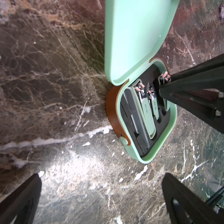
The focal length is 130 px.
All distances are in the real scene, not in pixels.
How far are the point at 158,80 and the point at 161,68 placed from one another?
0.75 inches

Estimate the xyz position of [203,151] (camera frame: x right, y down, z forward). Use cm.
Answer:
(24.4, 9.9, 36.5)

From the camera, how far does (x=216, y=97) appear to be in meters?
0.129

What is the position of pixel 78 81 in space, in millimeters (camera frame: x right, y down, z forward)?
(-34, -28, 121)

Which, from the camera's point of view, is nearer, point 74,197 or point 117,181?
point 74,197

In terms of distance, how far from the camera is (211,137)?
40.1cm

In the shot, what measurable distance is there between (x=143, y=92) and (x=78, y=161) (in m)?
0.105

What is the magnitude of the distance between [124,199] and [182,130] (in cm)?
17.6

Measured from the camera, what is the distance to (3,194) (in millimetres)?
90

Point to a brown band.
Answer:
(112, 108)

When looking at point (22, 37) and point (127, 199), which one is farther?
point (127, 199)

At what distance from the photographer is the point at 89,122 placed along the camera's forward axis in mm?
132

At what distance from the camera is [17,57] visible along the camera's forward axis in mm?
88

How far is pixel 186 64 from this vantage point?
0.874 feet

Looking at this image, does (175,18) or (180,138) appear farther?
(180,138)

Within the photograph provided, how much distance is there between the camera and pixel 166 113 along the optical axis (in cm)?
20.1

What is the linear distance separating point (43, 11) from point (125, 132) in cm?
12.7

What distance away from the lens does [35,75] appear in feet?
0.317
